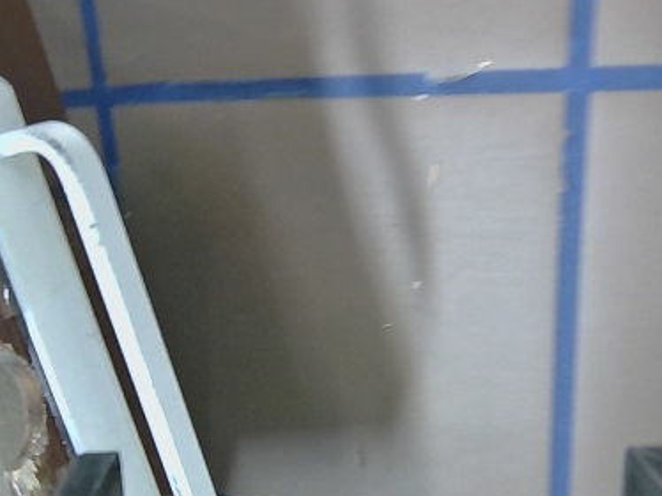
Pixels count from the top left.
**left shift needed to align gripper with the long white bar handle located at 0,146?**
Yes.

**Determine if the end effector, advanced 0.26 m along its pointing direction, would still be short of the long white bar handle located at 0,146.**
No.

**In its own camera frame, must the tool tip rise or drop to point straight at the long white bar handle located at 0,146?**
up

